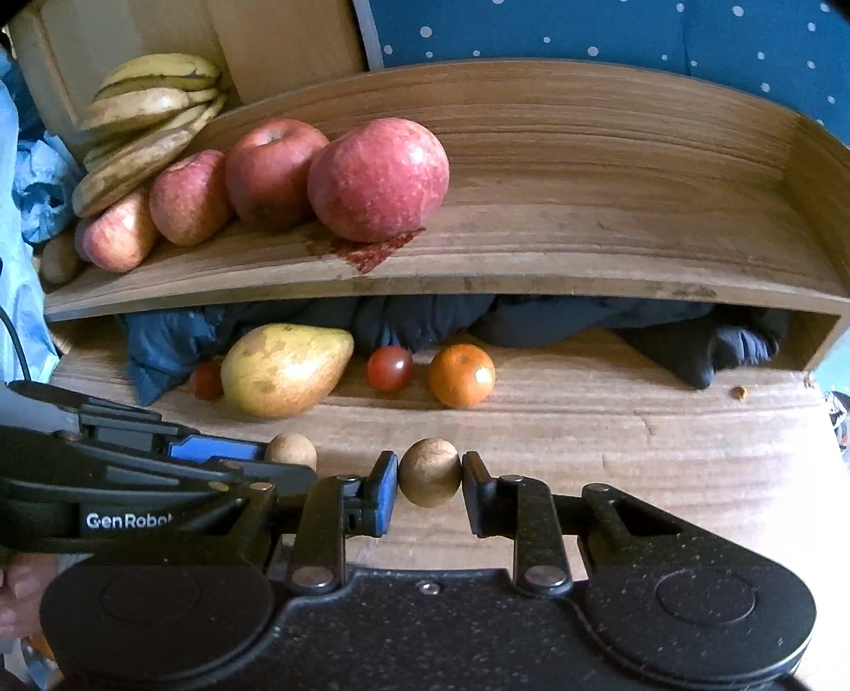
Q1. Looking at this photo, what's the depth of the small orange?
A1. 192 mm

Q2. Looking at this photo, what's the depth of the wooden shelf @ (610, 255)?
A2. 162 mm

Q3. Looking at this photo, what's the depth of the yellow-green pear?
A3. 186 mm

Q4. How much is the width of the small orange?
A4. 34 mm

